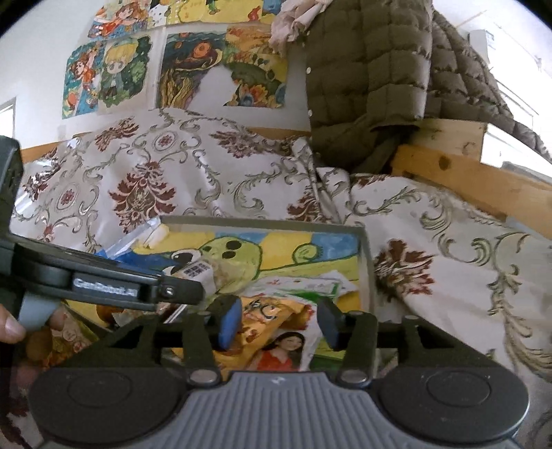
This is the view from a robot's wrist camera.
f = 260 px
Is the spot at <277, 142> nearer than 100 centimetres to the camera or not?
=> Yes
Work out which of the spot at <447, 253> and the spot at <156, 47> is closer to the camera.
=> The spot at <447, 253>
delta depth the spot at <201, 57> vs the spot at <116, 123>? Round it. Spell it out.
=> Eighteen centimetres
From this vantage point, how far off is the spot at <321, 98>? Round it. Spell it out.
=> Sixty-four centimetres
